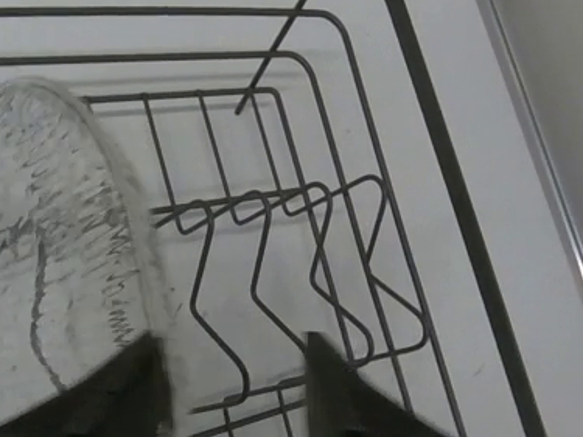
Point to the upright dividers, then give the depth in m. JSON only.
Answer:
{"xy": [257, 276], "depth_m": 0.332}

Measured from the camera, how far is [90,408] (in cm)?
9.0

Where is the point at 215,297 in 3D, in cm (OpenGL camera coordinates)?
(-4.0, -4.2, -31.8)

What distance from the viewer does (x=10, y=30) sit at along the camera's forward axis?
315 mm

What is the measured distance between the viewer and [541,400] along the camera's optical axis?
15.71 inches

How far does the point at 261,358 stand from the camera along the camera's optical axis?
31.9cm

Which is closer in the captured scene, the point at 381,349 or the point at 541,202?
the point at 381,349

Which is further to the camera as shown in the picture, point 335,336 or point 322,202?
point 322,202

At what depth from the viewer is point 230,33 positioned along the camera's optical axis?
1.232 ft

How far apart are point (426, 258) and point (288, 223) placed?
0.099 m

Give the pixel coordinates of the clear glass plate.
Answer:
(31,257)

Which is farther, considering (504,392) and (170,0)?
(504,392)

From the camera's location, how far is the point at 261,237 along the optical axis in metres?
0.342

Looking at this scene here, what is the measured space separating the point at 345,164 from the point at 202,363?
6.13 inches

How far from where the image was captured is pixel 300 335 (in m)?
0.333

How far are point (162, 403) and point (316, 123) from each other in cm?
27.0

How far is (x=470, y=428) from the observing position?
369 millimetres

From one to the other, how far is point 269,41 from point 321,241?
130mm

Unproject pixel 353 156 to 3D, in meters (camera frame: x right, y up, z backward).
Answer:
(0.038, 0.038, -0.391)
